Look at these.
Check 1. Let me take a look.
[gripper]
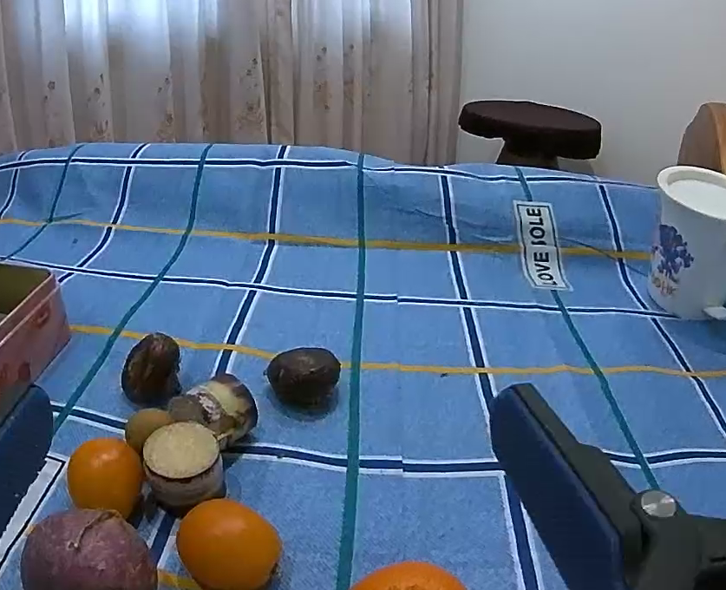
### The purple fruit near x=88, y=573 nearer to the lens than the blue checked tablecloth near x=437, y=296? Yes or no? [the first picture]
yes

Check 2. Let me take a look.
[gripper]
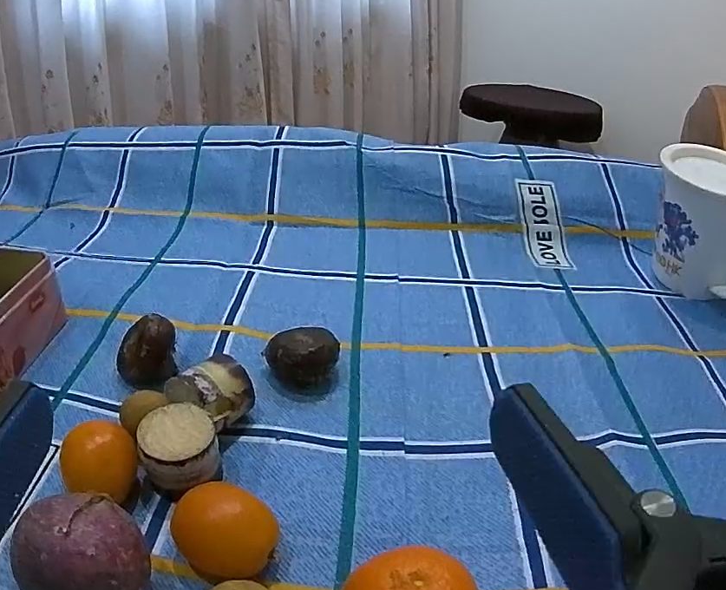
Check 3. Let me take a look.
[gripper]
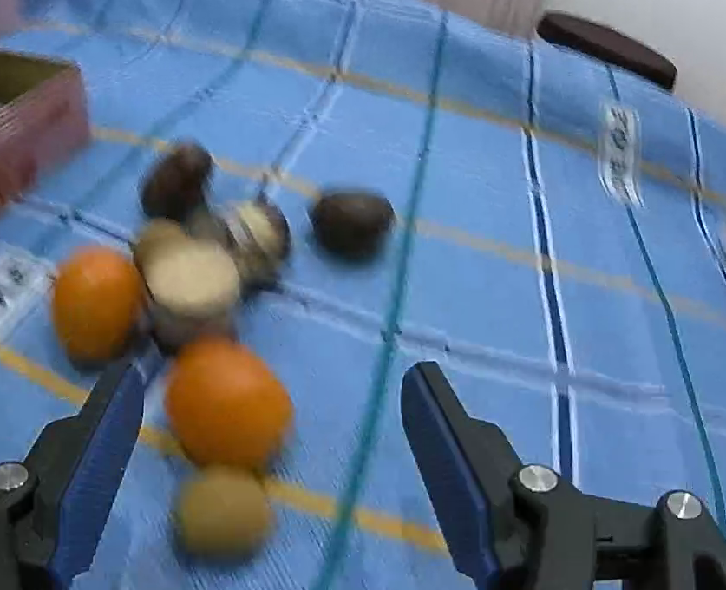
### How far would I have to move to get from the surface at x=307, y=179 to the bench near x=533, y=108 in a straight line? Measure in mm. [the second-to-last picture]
1726

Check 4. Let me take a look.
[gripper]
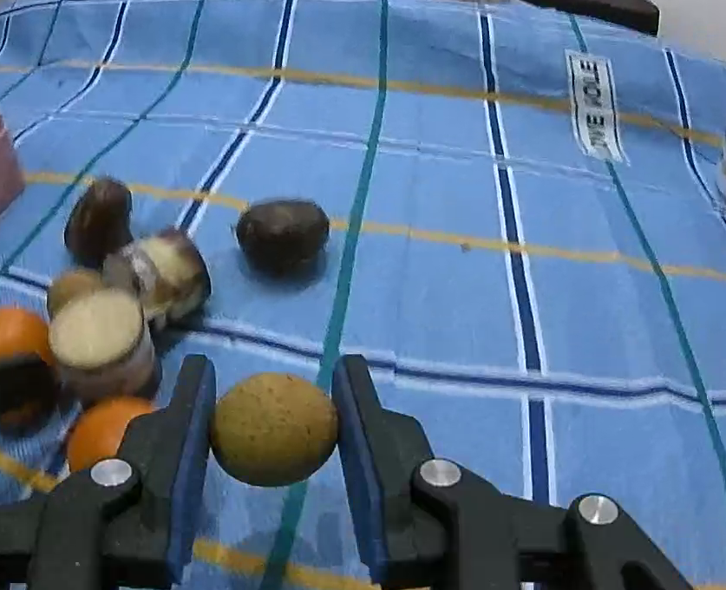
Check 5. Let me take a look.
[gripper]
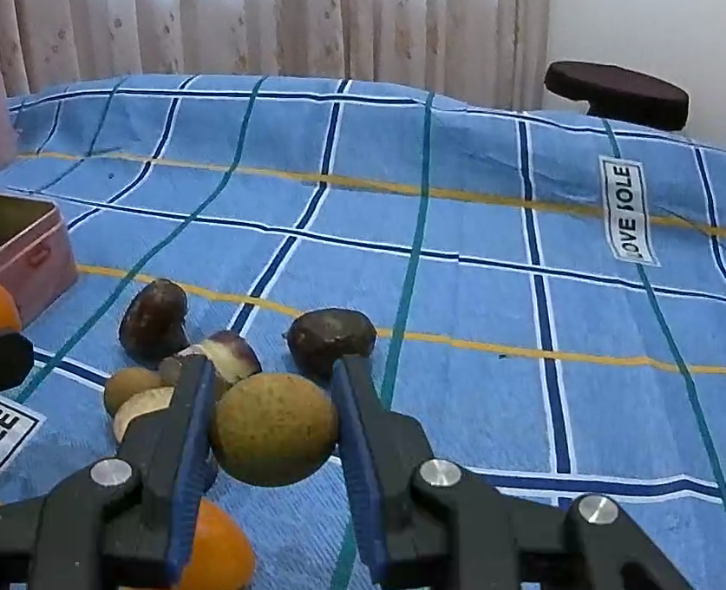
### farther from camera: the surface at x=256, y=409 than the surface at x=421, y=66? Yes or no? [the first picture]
no

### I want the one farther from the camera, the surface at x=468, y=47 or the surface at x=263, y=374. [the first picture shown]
surface at x=468, y=47

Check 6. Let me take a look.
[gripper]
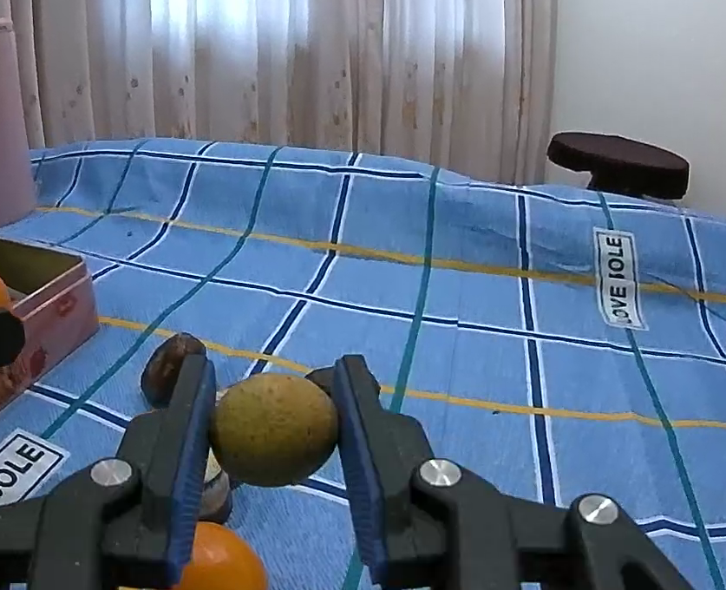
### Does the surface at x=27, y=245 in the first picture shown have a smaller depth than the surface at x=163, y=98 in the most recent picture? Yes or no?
yes

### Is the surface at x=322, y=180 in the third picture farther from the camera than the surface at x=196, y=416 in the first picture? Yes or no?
yes

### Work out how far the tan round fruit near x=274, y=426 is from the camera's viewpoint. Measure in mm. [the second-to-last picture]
104

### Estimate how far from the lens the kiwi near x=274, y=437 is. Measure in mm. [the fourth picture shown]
103

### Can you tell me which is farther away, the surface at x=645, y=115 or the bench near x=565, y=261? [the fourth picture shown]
surface at x=645, y=115

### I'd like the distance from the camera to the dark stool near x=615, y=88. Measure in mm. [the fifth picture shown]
1703

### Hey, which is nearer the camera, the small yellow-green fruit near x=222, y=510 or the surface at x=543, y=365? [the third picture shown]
small yellow-green fruit near x=222, y=510

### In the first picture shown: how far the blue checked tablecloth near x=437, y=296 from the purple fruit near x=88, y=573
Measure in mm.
306

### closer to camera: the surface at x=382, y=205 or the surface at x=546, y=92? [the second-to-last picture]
surface at x=382, y=205

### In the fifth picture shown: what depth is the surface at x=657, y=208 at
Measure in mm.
355

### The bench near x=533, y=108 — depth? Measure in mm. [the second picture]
1905

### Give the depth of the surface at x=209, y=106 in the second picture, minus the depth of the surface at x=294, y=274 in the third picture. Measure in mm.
1202

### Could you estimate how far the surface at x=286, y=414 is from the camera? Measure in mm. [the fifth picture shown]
105

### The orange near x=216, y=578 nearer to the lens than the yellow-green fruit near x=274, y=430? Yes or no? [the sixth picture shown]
no

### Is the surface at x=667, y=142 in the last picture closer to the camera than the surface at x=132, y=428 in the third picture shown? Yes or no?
no

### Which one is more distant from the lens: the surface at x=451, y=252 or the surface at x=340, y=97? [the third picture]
surface at x=340, y=97

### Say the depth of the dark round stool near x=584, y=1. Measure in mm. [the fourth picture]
1598

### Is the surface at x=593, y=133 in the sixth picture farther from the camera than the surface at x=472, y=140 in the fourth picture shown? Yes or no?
yes

